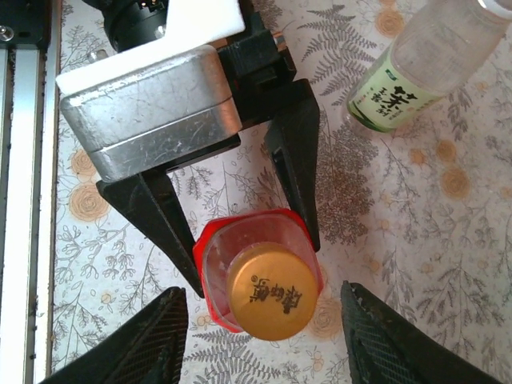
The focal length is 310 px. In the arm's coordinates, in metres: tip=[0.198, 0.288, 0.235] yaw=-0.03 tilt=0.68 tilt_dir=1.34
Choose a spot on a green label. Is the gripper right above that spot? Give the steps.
Green label: at (388, 100)
Where the gripper would land: (262, 298)
Offset right in the picture ~ 0.137 m
Offset up in the picture ~ 0.146 m
Picture right, in the arm's axes = (cos(yaw), sin(yaw)) = (cos(-0.03), sin(-0.03)) = (1.000, -0.030)
Picture up, in the arm's axes = (-sin(yaw), cos(yaw)) = (0.030, 1.000)
Move = offset right * picture right + offset up * picture up = 0.137 * (1.000, -0.030) + 0.146 * (0.030, 1.000) = (0.141, 0.142) m
Target = tip + move = (0.198, 0.288) + (0.141, 0.142) = (0.339, 0.430) m
Distance to move = sqrt(0.141**2 + 0.142**2) = 0.200 m
Lined up (within 0.02 m)? 0.200 >= 0.02, so no
